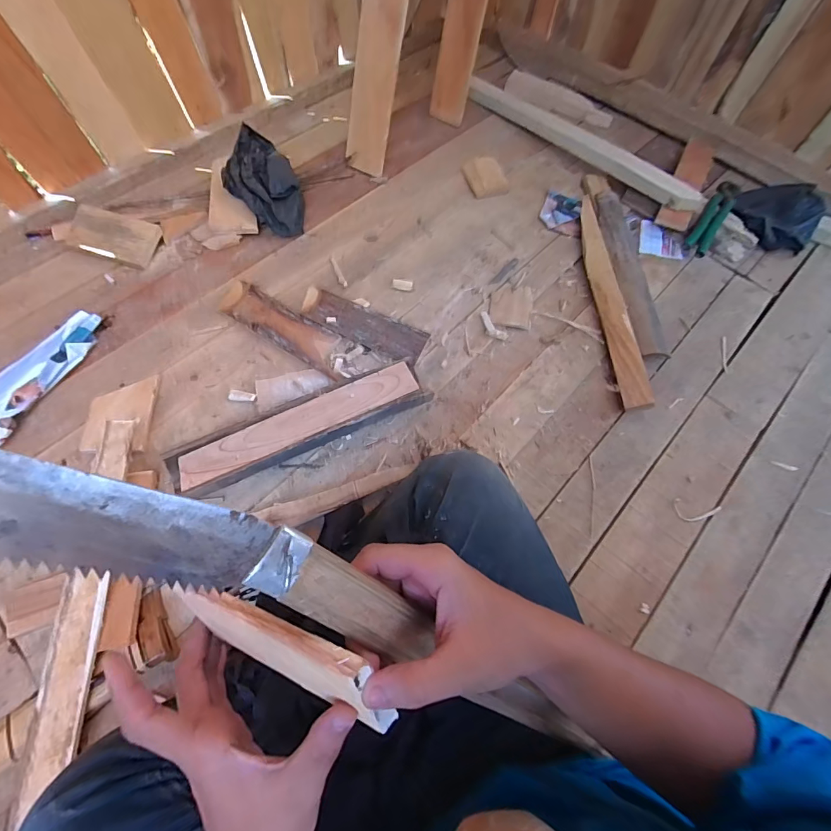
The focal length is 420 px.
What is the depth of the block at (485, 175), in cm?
100.1
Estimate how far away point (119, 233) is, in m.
0.81
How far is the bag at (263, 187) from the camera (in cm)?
89.4
